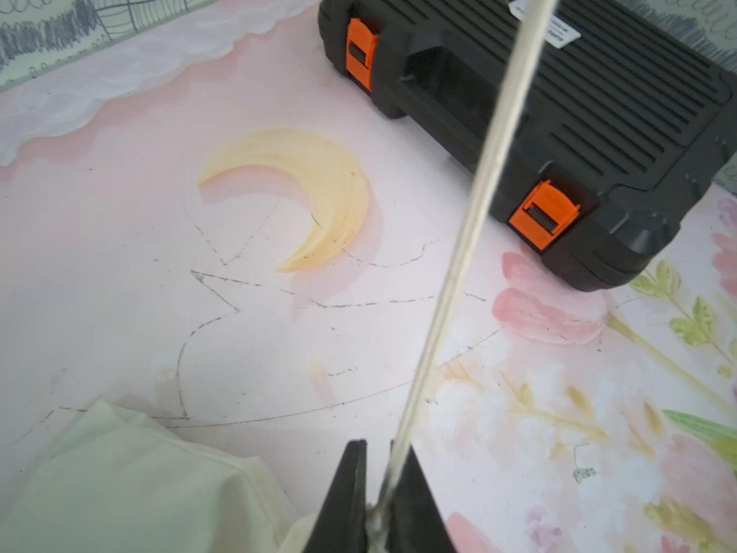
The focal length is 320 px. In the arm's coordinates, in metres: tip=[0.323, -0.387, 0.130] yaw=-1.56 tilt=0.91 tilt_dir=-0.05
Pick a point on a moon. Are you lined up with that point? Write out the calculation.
Moon: pixel (294, 151)
Spot straight below the gripper: (363, 447)
Error right in the image ≈ -0.070 m
Error up in the image ≈ 0.241 m
Image right, in the arm's axes = (cos(yaw), sin(yaw)) = (cos(-1.56), sin(-1.56)) = (0.011, -1.000)
Image up, in the arm's axes = (-sin(yaw), cos(yaw)) = (1.000, 0.011)
Move = error right * image right + error up * image up = -0.070 * (0.011, -1.000) + 0.241 * (1.000, 0.011) = (0.240, 0.073) m
Target = tip + move = (0.323, -0.387) + (0.240, 0.073) = (0.563, -0.314) m
Length of the move = sqrt(0.240^2 + 0.073^2) = 0.251 m
Lined up (within 0.02 m)? 0.251 >= 0.02, so no
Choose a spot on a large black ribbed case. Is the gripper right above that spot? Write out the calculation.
Large black ribbed case: pixel (638, 115)
Spot straight below the gripper: (363, 447)
Error right in the image ≈ 0.227 m
Error up in the image ≈ 0.233 m
Image right, in the arm's axes = (cos(yaw), sin(yaw)) = (cos(-1.56), sin(-1.56)) = (0.011, -1.000)
Image up, in the arm's axes = (-sin(yaw), cos(yaw)) = (1.000, 0.011)
Move = error right * image right + error up * image up = 0.227 * (0.011, -1.000) + 0.233 * (1.000, 0.011) = (0.235, -0.224) m
Target = tip + move = (0.323, -0.387) + (0.235, -0.224) = (0.558, -0.611) m
Length of the move = sqrt(0.235^2 + (-0.224)^2) = 0.325 m
Lined up (within 0.02 m)? 0.325 >= 0.02, so no
